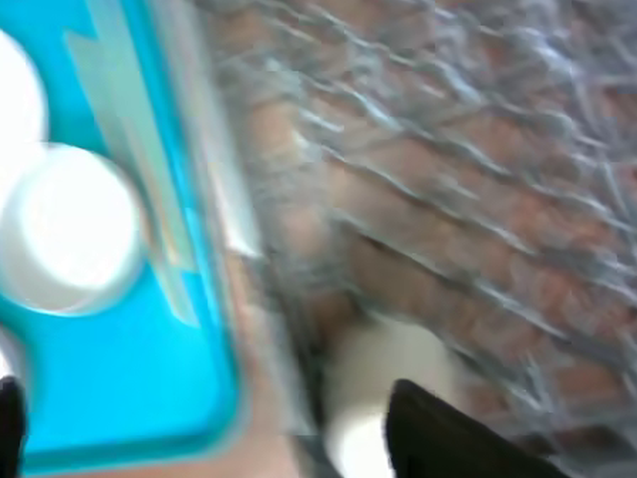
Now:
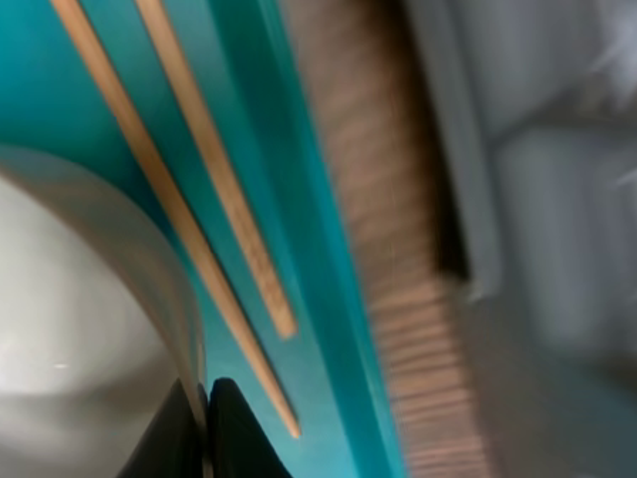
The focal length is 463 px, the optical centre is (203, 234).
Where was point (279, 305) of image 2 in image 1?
[174, 250]
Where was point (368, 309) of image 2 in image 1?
[216, 259]
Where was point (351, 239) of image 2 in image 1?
[208, 225]
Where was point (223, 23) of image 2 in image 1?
[161, 134]
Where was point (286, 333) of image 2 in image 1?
[177, 264]
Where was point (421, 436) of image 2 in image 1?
[243, 333]
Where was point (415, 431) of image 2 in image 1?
[240, 330]
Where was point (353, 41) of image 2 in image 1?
[209, 143]
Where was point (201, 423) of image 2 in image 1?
on the gripper
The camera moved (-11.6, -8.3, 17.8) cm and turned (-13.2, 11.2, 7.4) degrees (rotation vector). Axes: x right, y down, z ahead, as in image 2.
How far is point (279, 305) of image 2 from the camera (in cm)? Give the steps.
Match in image 1: (174, 250)
Lens distortion: small
Corrected for the turn = (174, 250) rotated by (13.2, -11.2, -7.4) degrees = (75, 151)
Shift in x = 75 - 279 = -204 px
Pixels from centre = 75 - 203 = -128 px
Depth = (focal length · move right - pixels from centre · move ahead) / shift = (463 · (-11.6) - (-128) · 17.8) / (-204) = (-5370.8 - (-2278.4)) / (-204) = -3092.4 / (-204) = 15.2 cm
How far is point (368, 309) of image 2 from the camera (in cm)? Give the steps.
Match in image 1: (216, 259)
Lens distortion: small
Corrected for the turn = (216, 259) rotated by (13.2, -11.2, -7.4) degrees = (120, 155)
Shift in x = 120 - 368 = -248 px
Pixels from centre = 120 - 203 = -83 px
Depth = (focal length · move right - pixels from centre · move ahead) / shift = (463 · (-11.6) - (-83) · 17.8) / (-248) = (-5370.8 - (-1477.4)) / (-248) = -3893.4 / (-248) = 15.7 cm
